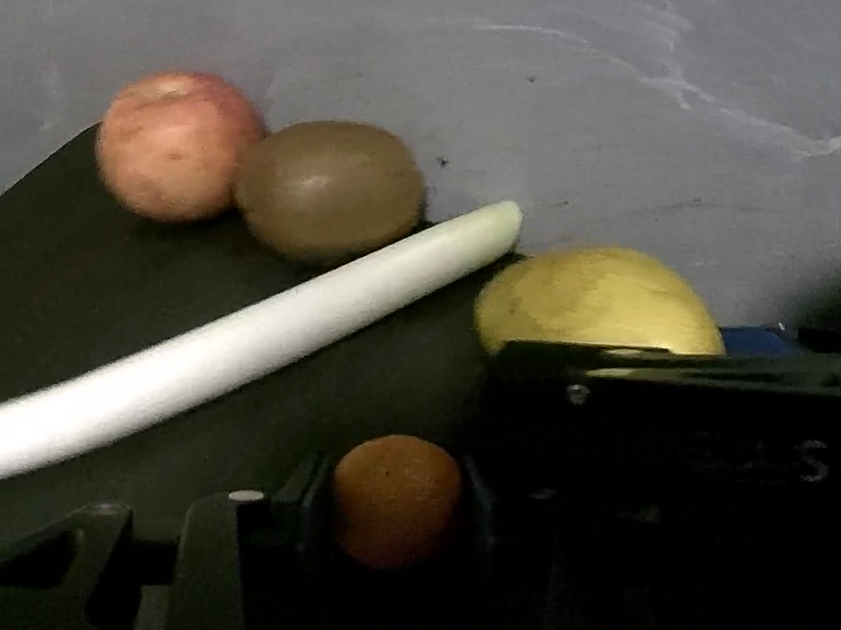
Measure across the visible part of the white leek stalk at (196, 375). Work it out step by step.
Physical size ≈ 2.2 cm
Edges: (181, 334), (207, 402)
Apparent size = sqrt((207 - 181)^2 + (402 - 334)^2) = 73 px
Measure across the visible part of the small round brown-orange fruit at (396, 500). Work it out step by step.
Physical size ≈ 3.0 cm
Edges: (396, 434), (396, 570)
Apparent size = 570 - 434 = 136 px
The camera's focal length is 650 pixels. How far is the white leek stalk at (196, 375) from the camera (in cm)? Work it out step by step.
Distance from the camera = focal length * physical size / apparent size = 650 * 2.2 / 73 = 19.6 cm
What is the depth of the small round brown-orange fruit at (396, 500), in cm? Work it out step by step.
Distance from the camera = focal length * physical size / apparent size = 650 * 3.0 / 136 = 14.3 cm
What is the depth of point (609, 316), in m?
0.161
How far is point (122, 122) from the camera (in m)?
0.227
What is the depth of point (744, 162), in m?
0.177
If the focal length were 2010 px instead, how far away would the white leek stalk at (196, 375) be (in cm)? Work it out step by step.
Distance from the camera = focal length * physical size / apparent size = 2010 * 2.2 / 73 = 60.6 cm
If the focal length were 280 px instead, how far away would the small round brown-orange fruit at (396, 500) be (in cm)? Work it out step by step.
Distance from the camera = focal length * physical size / apparent size = 280 * 3.0 / 136 = 6.2 cm
